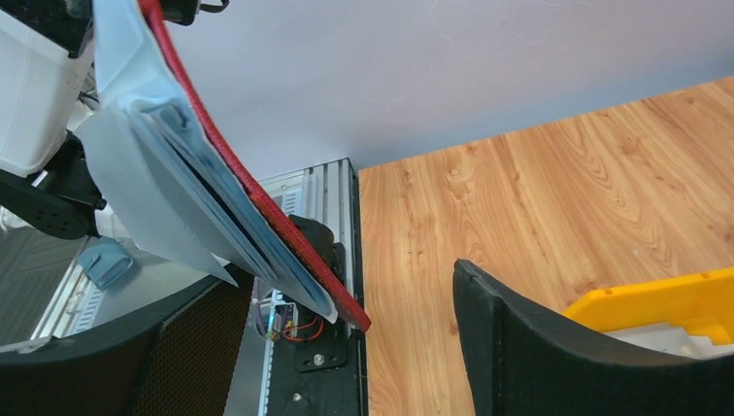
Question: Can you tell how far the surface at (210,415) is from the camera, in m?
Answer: 0.109 m

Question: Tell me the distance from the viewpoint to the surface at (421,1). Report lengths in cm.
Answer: 60.5 cm

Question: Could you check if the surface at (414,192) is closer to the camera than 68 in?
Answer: Yes

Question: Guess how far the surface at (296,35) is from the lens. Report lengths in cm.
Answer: 63.1 cm

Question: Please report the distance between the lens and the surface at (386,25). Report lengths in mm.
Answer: 627 mm

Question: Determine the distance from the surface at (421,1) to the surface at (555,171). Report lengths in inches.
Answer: 12.7 in

